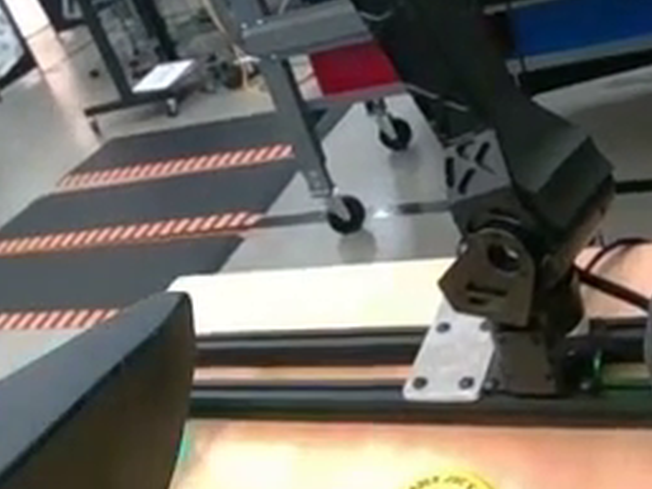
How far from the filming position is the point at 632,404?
452 millimetres

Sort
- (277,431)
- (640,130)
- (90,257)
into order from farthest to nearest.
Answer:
(90,257) → (640,130) → (277,431)

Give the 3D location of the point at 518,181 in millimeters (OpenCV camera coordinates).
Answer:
(93, -31, 393)

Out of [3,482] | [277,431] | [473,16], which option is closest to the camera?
[3,482]

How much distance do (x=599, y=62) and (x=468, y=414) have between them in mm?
2376

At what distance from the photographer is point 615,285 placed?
510 millimetres

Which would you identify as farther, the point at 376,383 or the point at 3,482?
the point at 376,383

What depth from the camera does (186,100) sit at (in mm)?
4289

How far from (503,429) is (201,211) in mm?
2584

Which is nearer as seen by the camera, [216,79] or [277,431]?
[277,431]

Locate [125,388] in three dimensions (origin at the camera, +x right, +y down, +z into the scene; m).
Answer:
(-0.020, 0.014, 0.083)

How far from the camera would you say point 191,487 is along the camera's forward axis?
0.539 metres

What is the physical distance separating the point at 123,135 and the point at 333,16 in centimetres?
226.2

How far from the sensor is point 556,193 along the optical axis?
0.404 meters

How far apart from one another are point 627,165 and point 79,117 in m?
3.346

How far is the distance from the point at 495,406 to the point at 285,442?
14.5 cm

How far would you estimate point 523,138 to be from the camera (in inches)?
15.93

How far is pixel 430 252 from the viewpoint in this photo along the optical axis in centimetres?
224.6

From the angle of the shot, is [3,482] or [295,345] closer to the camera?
[3,482]

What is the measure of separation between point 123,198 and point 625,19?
6.988 ft

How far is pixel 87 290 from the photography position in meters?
2.770

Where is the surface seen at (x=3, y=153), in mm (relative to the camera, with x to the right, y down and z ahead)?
(-1804, -516, 4606)

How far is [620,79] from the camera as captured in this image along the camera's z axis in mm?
2754
